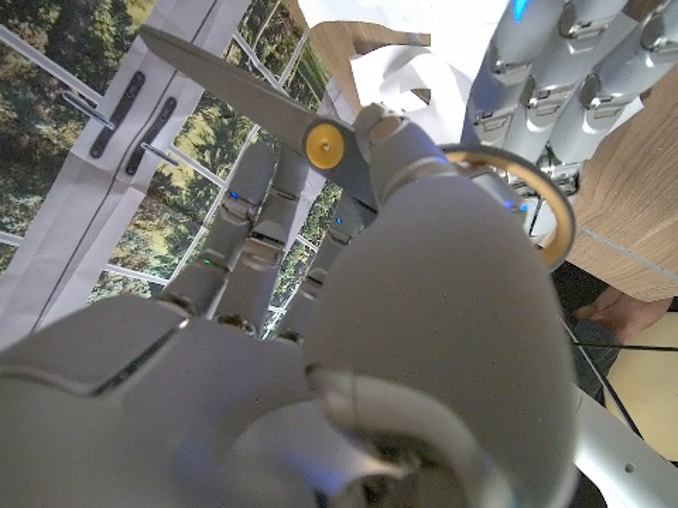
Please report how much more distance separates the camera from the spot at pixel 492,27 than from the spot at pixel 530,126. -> About 173 mm.
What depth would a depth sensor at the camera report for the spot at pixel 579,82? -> I'd say 143 mm.
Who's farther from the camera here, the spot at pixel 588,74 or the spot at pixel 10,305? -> I think the spot at pixel 10,305.
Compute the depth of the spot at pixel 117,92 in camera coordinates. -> Somewhere near 416 mm.
